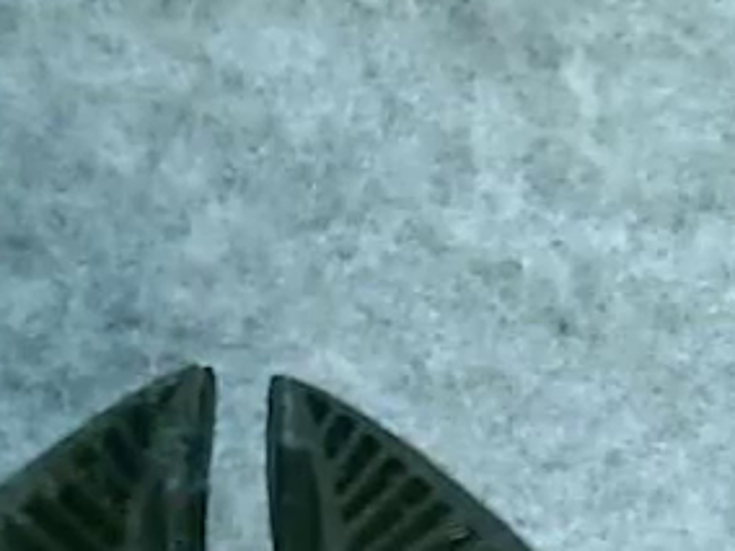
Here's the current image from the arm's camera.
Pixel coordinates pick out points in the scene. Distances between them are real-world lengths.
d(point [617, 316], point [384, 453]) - 43 mm
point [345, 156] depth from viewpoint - 137 mm
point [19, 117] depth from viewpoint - 132 mm
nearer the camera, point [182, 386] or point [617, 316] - point [182, 386]
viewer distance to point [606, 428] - 141 mm
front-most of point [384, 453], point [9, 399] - point [384, 453]
